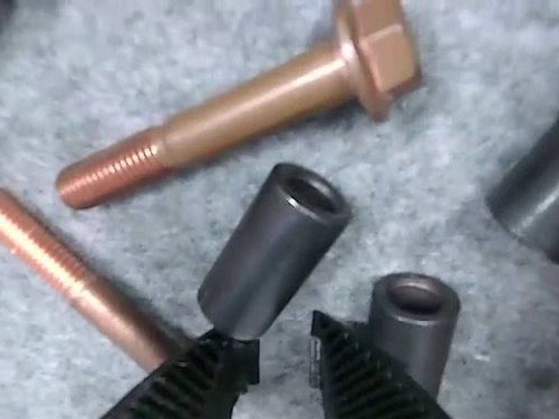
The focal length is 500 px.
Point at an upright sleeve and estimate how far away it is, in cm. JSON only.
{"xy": [412, 317], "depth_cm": 9.8}
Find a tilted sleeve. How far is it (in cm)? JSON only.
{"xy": [275, 251], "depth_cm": 9.3}
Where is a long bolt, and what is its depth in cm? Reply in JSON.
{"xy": [240, 118], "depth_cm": 8.7}
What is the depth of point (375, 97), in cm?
7.7
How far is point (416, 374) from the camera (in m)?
0.103
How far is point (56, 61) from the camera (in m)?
0.098
